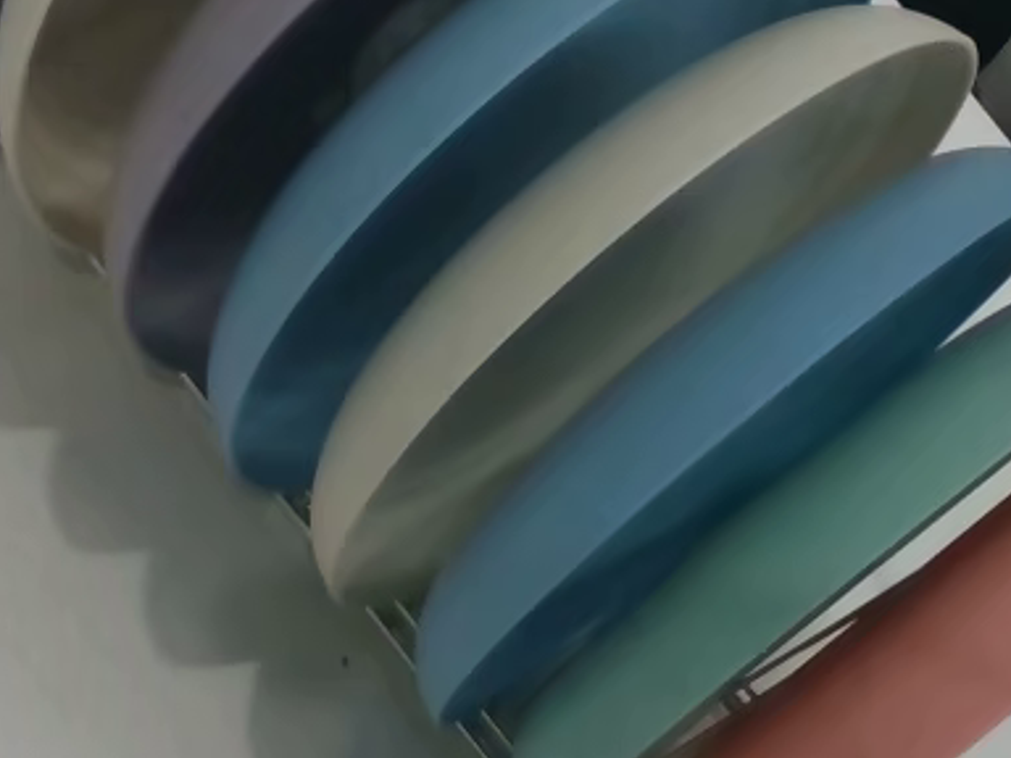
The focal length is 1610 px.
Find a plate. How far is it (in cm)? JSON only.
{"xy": [691, 151], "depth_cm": 27.5}
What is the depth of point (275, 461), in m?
0.357
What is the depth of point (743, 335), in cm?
28.5
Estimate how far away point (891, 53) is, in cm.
29.2
